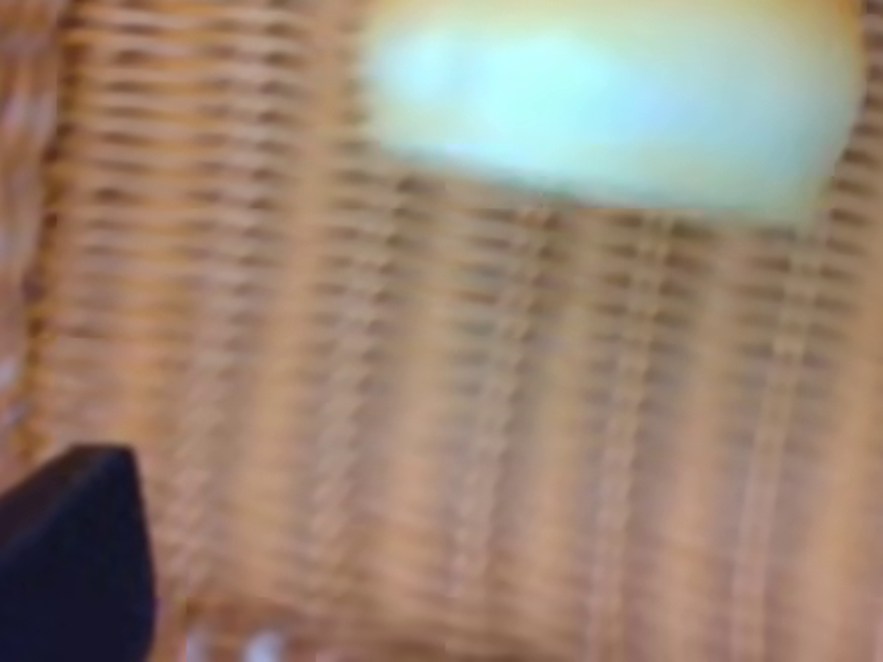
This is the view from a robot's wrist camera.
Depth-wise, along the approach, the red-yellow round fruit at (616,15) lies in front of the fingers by 4.9 cm.
